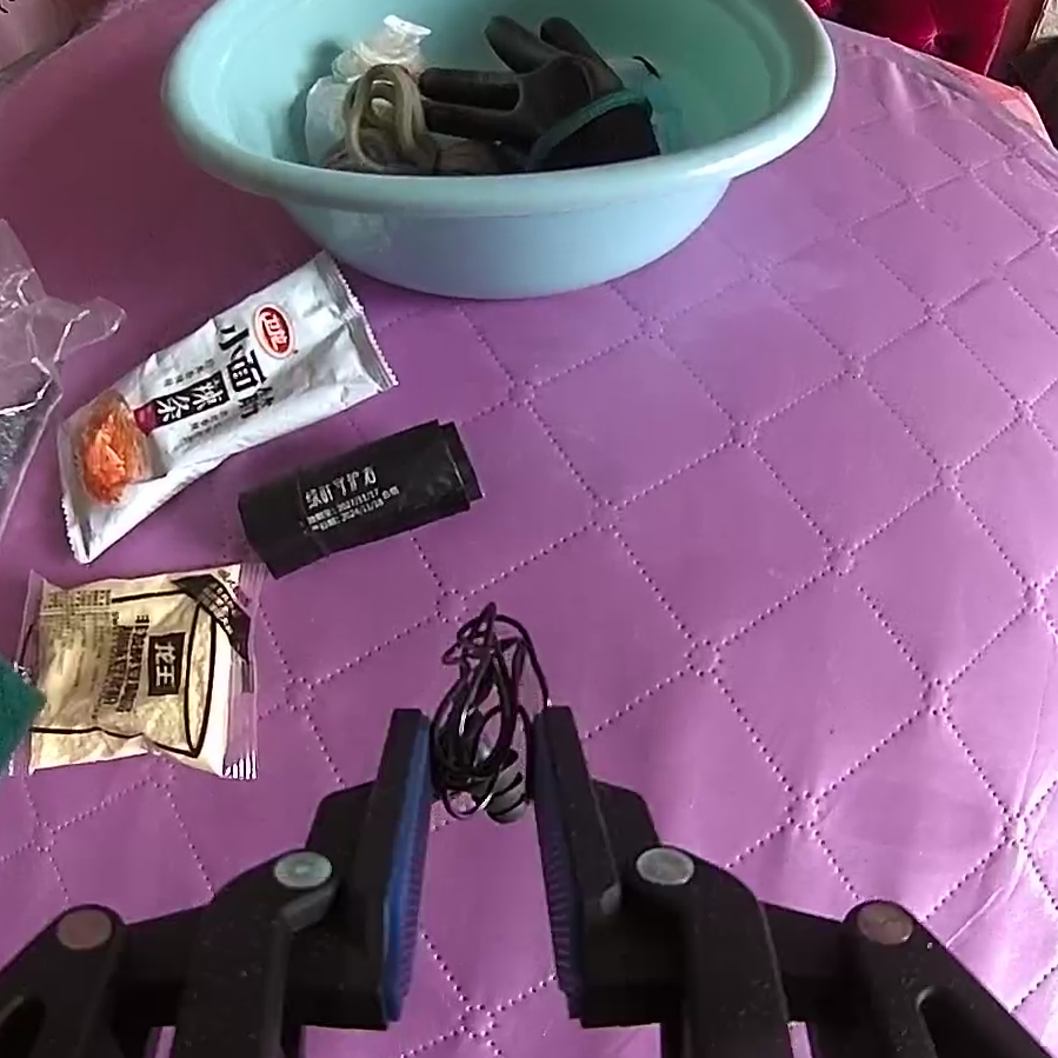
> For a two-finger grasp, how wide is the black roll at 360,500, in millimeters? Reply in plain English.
The width of the black roll at 360,500 is 31 millimeters.
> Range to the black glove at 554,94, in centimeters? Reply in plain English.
In camera coordinates, the black glove at 554,94 has a depth of 24.4 centimeters.
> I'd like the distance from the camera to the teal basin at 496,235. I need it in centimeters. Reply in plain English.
From the viewpoint of this photo, the teal basin at 496,235 is 22.4 centimeters away.
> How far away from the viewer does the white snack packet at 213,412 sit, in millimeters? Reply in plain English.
The z-distance from the camera to the white snack packet at 213,412 is 253 millimeters.
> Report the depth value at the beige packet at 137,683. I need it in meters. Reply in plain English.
The beige packet at 137,683 is at a depth of 0.221 meters.
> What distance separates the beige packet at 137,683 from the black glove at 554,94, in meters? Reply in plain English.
The Euclidean distance from the beige packet at 137,683 to the black glove at 554,94 measures 0.267 meters.
